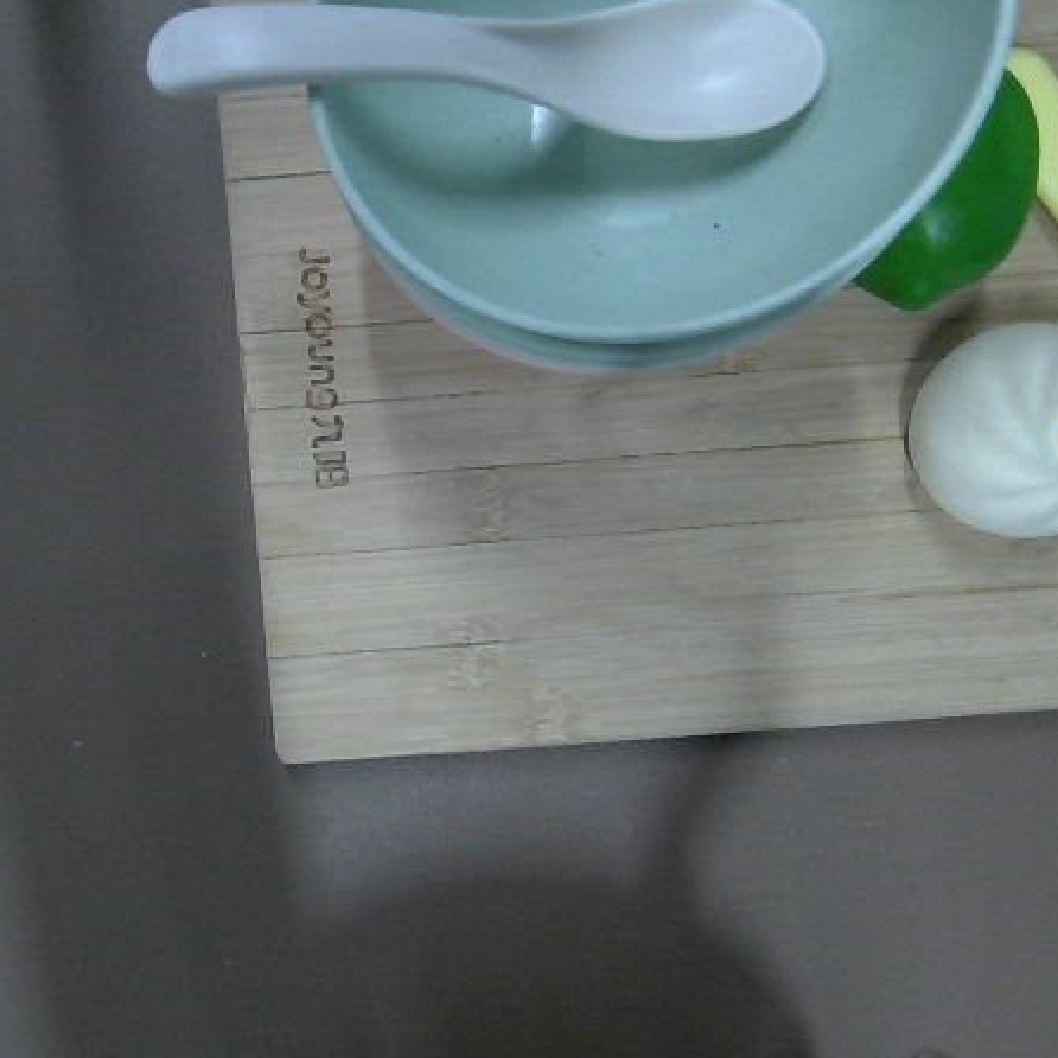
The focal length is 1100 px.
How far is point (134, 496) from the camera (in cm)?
34.5
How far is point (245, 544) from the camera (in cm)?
34.5
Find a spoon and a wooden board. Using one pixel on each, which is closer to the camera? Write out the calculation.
Spoon: pixel (693, 62), depth ≈ 24.8 cm
Wooden board: pixel (515, 558), depth ≈ 32.8 cm
Depths: 24.8 < 32.8
Answer: spoon
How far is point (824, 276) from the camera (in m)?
0.199
